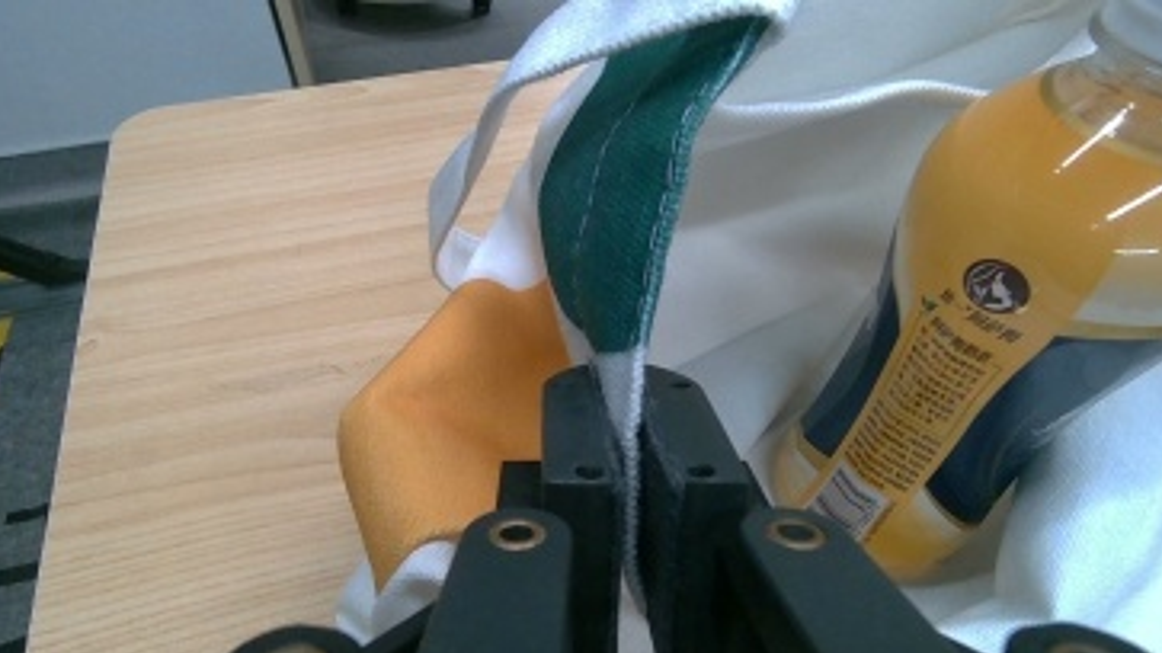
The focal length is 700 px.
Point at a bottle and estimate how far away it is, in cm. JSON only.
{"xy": [1051, 283], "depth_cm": 12.2}
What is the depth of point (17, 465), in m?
0.93
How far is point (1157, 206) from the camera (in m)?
0.11
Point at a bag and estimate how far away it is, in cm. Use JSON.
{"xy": [801, 126], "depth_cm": 20.2}
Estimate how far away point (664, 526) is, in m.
0.08
